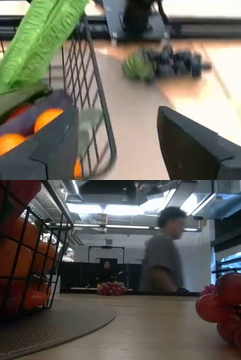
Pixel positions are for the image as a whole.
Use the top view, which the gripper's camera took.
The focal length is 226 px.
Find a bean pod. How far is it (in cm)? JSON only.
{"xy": [55, 24], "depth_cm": 30.5}
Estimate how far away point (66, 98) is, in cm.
27.8
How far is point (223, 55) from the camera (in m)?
0.47
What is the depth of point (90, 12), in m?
0.56
